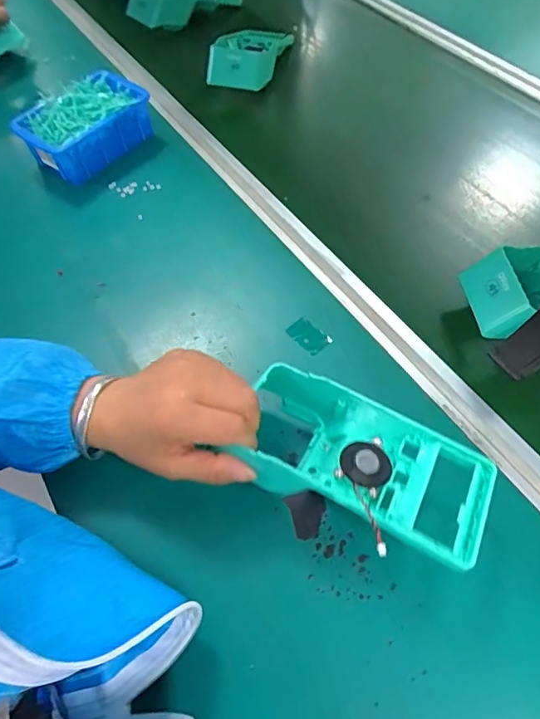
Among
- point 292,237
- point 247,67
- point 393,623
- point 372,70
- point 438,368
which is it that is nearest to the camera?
point 393,623

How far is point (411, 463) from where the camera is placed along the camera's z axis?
1.056ft

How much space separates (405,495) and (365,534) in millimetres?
61

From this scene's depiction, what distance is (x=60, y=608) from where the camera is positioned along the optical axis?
26.0 centimetres

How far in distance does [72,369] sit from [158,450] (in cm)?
9.8

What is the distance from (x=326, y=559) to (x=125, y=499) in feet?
0.503

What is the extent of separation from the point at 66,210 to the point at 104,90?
0.151 m

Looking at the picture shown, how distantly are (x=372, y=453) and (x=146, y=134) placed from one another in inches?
19.14

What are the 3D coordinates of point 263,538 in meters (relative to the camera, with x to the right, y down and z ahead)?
(-0.004, 0.131, 0.351)

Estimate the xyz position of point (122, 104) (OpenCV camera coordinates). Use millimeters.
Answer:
(-174, -302, 564)

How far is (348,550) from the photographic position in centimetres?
34.5

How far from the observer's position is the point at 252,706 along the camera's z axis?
303 millimetres

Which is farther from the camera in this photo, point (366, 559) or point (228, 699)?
point (366, 559)

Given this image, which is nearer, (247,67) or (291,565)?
(291,565)

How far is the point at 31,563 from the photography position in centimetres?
27.5

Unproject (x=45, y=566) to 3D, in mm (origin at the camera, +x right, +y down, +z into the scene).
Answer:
(-128, 118, 276)

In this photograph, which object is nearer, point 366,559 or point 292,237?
point 366,559

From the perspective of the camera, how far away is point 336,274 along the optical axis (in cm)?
49.5

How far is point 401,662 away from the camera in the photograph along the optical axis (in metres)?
0.309

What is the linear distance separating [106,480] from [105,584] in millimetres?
94

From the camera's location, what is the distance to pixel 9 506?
0.980 feet

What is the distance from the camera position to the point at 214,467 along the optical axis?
0.315 m

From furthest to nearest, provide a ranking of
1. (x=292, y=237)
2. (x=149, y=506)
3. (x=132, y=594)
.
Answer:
(x=292, y=237), (x=149, y=506), (x=132, y=594)
